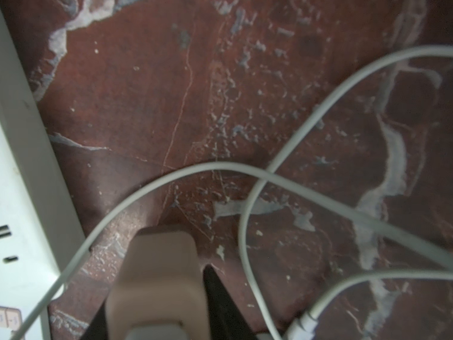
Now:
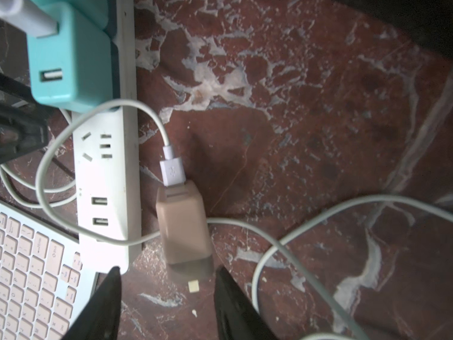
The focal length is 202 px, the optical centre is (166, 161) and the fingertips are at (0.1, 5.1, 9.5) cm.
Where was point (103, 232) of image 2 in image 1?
[8, 246]
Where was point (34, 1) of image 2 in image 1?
out of view
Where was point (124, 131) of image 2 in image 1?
out of view
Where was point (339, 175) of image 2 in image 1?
[326, 48]
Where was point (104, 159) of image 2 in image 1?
out of view
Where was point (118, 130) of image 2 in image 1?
out of view
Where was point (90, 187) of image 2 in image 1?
out of view
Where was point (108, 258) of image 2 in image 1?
[31, 281]
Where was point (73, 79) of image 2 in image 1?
out of view
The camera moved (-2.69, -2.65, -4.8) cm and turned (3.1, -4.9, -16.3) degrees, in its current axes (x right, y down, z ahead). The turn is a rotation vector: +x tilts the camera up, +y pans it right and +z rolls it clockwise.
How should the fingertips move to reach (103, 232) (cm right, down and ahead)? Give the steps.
Same point in image 1: (8, 246)
Lens distortion: small
Corrected for the turn = (8, 246) rotated by (-3.1, 4.9, 16.3) degrees = (14, 209)
Shift in x = 14 - 103 = -89 px
Pixels from centre = 14 - 166 = -152 px
Depth = (focal length · move right - pixels from centre · move ahead) / shift = (202 · (-2.69) - (-152) · (-4.8)) / (-89) = (-543.38 - 729.6) / (-89) = -1272.98 / (-89) = 14.3 cm
Right of the camera ≈ -4.5 cm
Down from the camera ≈ 4.7 cm
From the fingertips = (right, down, depth) - fingertips = (-4.5, 4.7, 14.3) - (0.1, 5.1, 9.5) = (-4.6, -0.4, 4.8) cm
Between the fingers? no
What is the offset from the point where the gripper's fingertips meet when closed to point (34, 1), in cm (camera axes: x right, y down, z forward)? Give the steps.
Same point in image 1: out of view, so can't triangulate
Estimated depth ≈ 8.9 cm
Right of the camera ≈ -5.8 cm
Down from the camera ≈ -6.6 cm
From the fingertips = (right, down, depth) - fingertips = (-5.8, -6.6, 8.9) - (0.1, 5.1, 9.5) = (-5.9, -11.7, -0.6) cm
Between the fingers? no
